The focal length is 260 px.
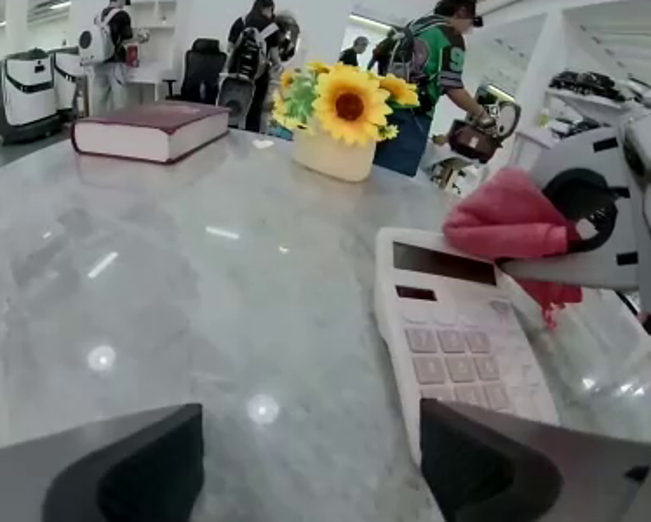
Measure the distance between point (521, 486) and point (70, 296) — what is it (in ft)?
0.673

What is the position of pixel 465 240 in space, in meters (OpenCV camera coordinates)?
(0.094, -0.014, 0.166)

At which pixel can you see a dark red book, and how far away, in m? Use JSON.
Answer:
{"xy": [150, 129], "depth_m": 0.255}

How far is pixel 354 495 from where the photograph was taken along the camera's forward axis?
8.5 centimetres

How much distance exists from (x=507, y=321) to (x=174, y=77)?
3807 mm

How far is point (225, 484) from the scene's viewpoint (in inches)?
2.98

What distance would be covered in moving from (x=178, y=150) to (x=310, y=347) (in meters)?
0.302

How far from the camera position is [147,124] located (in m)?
0.255

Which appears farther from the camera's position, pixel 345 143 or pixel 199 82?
pixel 199 82

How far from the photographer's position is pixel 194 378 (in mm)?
106

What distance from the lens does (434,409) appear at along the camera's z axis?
74 millimetres

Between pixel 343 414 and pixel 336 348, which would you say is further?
pixel 336 348

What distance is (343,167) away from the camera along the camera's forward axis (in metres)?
0.375

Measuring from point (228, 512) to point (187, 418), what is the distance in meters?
0.045

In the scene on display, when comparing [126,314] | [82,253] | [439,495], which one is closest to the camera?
[439,495]

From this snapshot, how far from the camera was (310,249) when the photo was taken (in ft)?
0.710

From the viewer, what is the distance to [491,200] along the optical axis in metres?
0.157

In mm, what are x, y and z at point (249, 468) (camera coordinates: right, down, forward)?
(-29, 82, 83)
